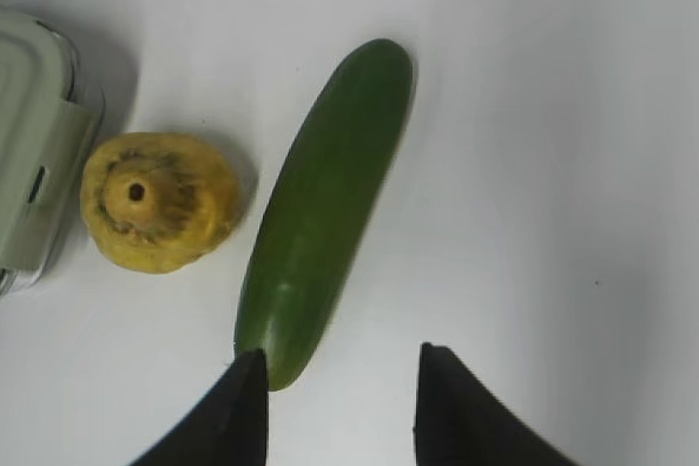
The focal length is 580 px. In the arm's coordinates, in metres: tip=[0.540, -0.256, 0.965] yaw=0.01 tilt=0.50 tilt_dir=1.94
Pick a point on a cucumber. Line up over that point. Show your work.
Cucumber: at (341, 152)
Going straight down, the gripper lands at: (398, 324)
Gap right in the image ≈ -0.023 m
Gap up in the image ≈ 0.082 m
Image right, in the arm's axes = (cos(yaw), sin(yaw)) = (cos(0.01), sin(0.01)) = (1.000, 0.010)
Image up, in the arm's axes = (-sin(yaw), cos(yaw)) = (-0.010, 1.000)
Move = gap right · image right + gap up · image up = -0.023 · (1.000, 0.010) + 0.082 · (-0.010, 1.000) = (-0.024, 0.082) m
New position = tip + move = (0.540, -0.256) + (-0.024, 0.082) = (0.516, -0.174) m
Distance to move = √((-0.024)² + 0.082²) = 0.085 m
Lined up already (within 0.02 m)? 0.085 ≥ 0.02, so no
